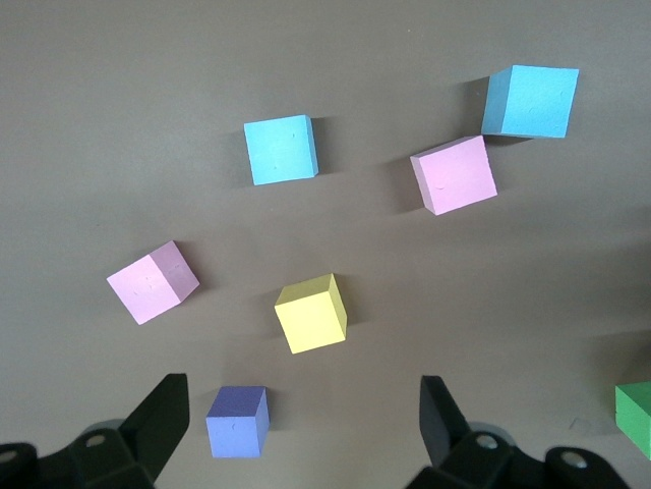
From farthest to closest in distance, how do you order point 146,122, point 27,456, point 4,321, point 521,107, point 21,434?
1. point 21,434
2. point 4,321
3. point 146,122
4. point 521,107
5. point 27,456

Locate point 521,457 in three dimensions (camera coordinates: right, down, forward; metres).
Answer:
(0.052, 0.056, 0.105)

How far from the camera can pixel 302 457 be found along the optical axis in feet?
1.804

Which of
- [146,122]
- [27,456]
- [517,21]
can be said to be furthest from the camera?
[146,122]

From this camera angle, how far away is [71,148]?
17.73 inches

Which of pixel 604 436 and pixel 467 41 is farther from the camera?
pixel 604 436

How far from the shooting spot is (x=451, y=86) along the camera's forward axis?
413mm

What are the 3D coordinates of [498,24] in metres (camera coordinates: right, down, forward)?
(0.172, -0.227, 0.396)

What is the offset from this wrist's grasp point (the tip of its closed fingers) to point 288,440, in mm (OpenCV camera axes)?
(-46, 203, 379)

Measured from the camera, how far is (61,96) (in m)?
0.435

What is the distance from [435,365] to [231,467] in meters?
0.327

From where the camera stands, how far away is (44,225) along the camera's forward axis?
1.564ft

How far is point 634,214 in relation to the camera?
438 mm

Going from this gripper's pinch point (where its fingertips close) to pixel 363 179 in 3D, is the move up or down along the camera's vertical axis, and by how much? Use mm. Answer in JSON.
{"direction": "up", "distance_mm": 140}

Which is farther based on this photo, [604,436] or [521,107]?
[604,436]

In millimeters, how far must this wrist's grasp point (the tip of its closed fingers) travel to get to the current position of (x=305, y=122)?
279

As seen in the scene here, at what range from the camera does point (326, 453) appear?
1.792 feet

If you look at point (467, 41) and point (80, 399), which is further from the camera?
point (80, 399)

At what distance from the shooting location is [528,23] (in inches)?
15.52

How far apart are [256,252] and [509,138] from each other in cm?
31.0

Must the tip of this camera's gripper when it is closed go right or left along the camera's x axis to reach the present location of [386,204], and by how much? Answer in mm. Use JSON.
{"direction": "right", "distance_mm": 75}

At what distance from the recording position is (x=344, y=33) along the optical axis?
405 mm

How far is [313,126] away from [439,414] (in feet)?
1.190

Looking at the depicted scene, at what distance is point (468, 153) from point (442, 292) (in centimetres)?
17.5

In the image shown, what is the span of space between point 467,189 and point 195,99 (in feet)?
0.995

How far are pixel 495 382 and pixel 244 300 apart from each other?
1.104 ft

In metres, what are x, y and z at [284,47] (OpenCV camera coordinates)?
(-0.047, -0.211, 0.411)
